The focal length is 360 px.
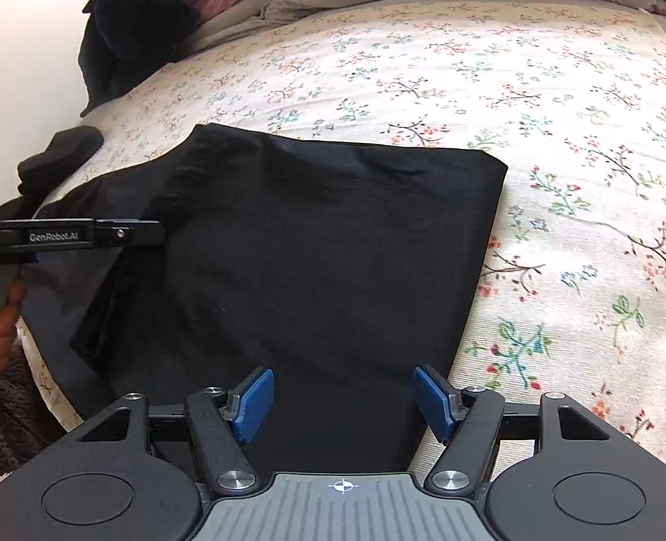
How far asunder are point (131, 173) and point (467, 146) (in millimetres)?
413

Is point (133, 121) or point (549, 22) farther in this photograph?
point (133, 121)

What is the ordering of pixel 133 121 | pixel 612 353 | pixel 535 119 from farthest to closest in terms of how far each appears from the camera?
pixel 133 121 → pixel 535 119 → pixel 612 353

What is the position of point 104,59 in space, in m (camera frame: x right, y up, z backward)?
(-0.727, 0.672, -0.838)

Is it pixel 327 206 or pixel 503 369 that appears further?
pixel 327 206

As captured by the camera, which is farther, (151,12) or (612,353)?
(151,12)

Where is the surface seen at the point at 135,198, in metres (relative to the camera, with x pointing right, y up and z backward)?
(-0.236, 0.088, -0.383)

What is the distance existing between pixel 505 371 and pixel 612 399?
0.059 metres

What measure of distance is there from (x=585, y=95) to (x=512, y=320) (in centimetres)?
25.6

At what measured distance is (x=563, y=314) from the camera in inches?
6.38

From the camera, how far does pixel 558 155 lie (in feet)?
0.732

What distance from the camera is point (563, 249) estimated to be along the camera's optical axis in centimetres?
18.3

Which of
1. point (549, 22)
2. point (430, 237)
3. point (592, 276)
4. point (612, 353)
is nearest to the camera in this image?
point (612, 353)

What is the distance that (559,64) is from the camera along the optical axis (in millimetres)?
294

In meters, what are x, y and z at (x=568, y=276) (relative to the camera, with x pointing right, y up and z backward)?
(0.131, -0.002, -0.173)

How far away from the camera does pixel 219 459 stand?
6.1cm

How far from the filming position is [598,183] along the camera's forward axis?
0.648 ft

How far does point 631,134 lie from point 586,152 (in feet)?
0.202

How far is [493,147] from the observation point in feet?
0.813

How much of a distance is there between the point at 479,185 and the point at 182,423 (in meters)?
0.219

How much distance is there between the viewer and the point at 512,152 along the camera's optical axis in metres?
0.240

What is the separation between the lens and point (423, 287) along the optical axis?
0.194 metres

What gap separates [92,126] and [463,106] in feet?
2.859
